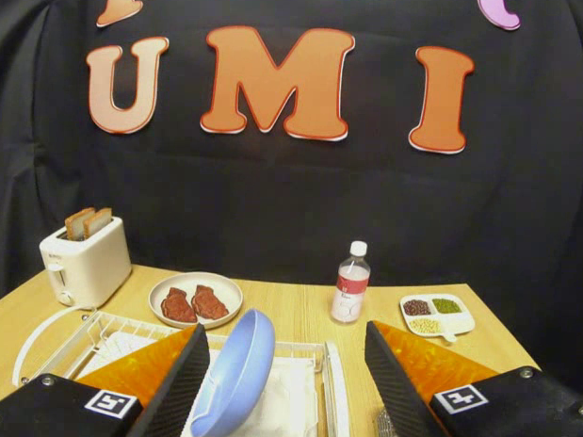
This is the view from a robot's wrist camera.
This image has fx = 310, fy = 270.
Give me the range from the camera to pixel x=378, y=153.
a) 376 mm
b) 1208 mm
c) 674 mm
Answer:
c
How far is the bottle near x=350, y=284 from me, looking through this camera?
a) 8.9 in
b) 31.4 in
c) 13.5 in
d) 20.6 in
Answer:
d
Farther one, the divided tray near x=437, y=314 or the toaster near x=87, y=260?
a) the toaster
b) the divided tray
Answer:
b
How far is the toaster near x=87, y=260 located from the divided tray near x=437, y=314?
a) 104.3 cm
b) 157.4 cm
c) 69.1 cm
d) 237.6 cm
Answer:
c
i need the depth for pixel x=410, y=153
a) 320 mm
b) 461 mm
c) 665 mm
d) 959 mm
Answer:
c
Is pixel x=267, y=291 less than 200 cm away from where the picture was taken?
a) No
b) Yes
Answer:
b
